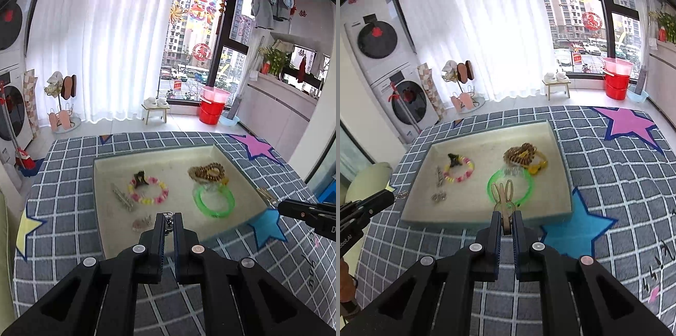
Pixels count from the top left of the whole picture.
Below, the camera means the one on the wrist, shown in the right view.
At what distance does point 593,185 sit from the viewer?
231 mm

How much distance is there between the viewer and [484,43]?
1.29 metres

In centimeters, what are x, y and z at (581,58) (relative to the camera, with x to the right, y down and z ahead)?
(86.3, -130.4, 139.8)

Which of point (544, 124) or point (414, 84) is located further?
point (414, 84)

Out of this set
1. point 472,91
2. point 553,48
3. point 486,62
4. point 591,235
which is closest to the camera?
point 591,235

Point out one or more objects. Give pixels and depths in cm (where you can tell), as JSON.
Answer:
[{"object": "tan rabbit-ear hair clip", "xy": [503, 196], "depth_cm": 14.2}, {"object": "green bangle", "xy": [530, 185]}]

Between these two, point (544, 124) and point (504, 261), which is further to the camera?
point (544, 124)

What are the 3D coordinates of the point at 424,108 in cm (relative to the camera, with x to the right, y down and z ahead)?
(-94.9, -69.0, 154.8)

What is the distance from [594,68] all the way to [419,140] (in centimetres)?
200.8

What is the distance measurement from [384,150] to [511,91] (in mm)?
1491

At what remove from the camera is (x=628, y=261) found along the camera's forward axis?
13.8cm

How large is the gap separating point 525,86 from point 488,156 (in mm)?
1653

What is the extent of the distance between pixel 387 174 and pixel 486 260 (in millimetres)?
707

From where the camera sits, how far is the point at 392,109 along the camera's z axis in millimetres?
1123

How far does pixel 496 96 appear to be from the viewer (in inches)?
71.44

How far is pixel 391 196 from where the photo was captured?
0.15 meters

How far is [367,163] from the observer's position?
704mm

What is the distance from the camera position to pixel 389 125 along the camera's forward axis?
1.12m
